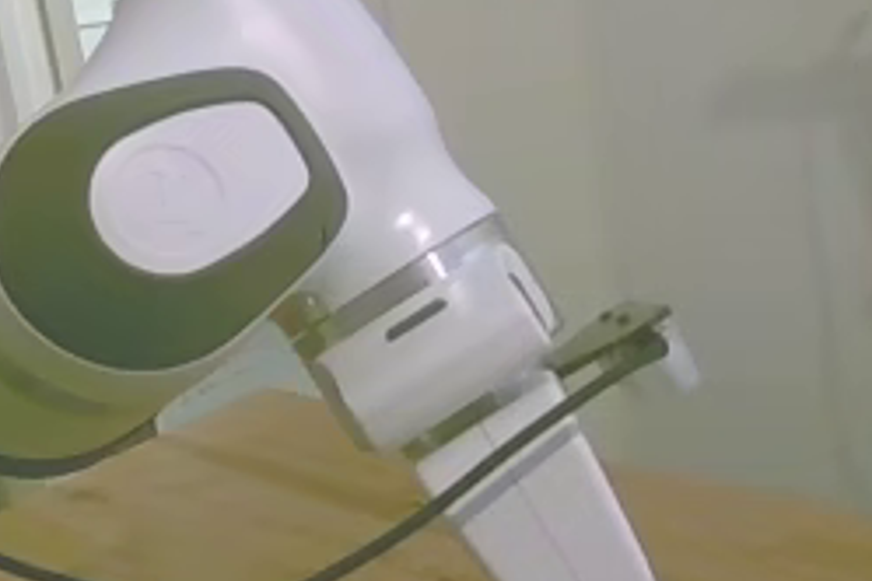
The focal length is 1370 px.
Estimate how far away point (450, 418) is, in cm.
40.6
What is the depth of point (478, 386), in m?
0.41
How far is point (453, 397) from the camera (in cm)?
40.4
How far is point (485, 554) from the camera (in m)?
0.39
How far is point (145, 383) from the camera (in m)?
0.41
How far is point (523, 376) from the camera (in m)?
0.42
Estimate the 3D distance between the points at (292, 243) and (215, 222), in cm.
2.5
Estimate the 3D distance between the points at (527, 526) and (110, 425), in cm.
14.6
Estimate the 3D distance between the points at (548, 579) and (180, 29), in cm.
20.6
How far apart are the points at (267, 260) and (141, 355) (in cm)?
4.5
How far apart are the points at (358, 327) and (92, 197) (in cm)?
10.4
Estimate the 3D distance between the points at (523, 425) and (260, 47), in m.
0.15
